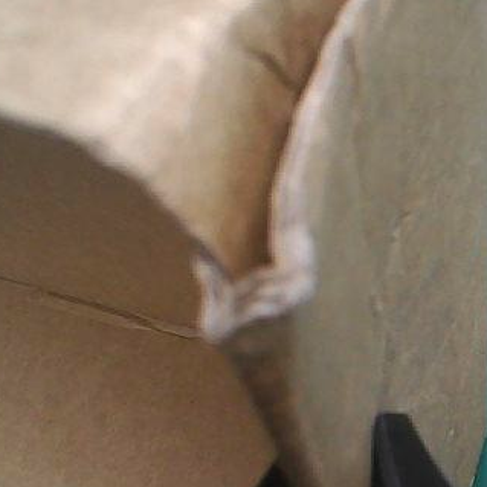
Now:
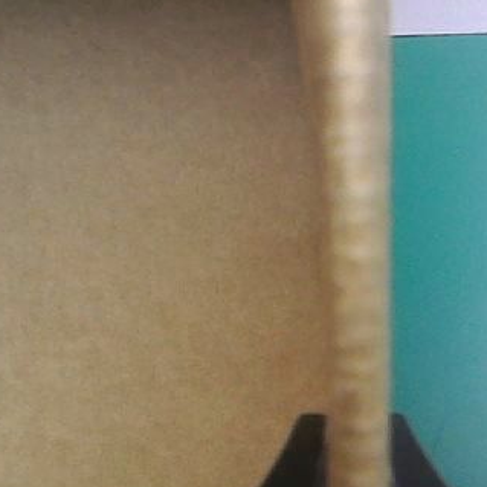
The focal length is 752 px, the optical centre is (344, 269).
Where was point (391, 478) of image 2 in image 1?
on the gripper
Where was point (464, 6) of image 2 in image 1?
out of view
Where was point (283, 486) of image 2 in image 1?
on the gripper
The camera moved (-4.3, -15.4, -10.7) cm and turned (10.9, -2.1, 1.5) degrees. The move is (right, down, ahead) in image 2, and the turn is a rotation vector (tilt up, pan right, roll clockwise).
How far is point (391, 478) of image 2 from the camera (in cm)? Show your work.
In image 1: it moves with the camera, so can't triangulate
Depth by eye ≈ 9.6 cm
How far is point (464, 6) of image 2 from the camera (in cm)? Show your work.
In image 1: out of view, so can't triangulate
Depth by eye ≈ 57.5 cm
